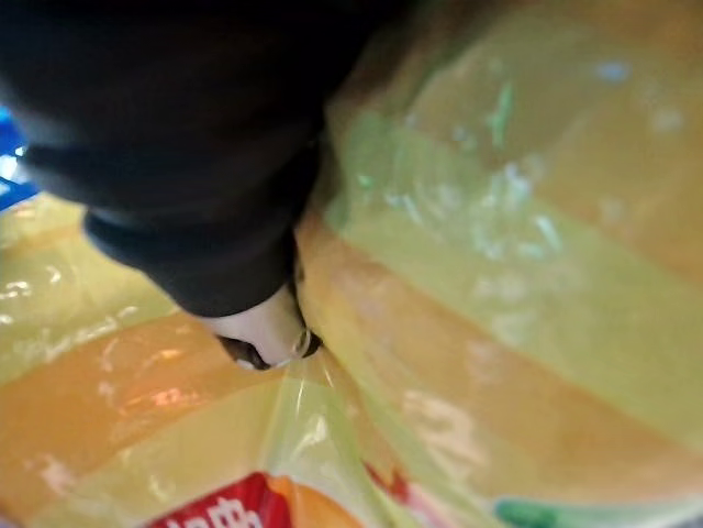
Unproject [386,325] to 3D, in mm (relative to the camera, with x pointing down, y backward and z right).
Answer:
(9, -69, 10)

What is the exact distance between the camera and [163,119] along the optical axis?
0.05m

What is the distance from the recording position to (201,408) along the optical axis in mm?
151

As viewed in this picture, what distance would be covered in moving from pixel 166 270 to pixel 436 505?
0.290ft

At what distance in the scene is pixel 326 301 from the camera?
0.250 feet

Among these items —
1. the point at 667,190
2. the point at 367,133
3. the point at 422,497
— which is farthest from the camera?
the point at 422,497

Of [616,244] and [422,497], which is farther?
[422,497]

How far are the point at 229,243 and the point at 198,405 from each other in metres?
0.11

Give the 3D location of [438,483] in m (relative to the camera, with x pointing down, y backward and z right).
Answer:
(0.049, -0.084, 0.025)

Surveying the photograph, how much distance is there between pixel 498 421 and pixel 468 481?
0.069ft

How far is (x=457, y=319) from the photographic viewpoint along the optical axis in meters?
0.06

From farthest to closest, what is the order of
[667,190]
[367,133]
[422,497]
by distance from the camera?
[422,497] → [367,133] → [667,190]

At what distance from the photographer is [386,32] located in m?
0.06

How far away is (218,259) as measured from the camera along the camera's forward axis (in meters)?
0.07

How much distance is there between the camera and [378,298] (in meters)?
0.07

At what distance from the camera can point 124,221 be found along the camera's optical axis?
0.07 metres

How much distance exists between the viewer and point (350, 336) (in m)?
0.07

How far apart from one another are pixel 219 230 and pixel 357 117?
34 millimetres

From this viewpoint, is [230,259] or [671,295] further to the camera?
[230,259]

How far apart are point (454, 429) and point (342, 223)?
0.05 meters

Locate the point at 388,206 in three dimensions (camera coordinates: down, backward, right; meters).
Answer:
(-0.014, -0.065, 0.010)
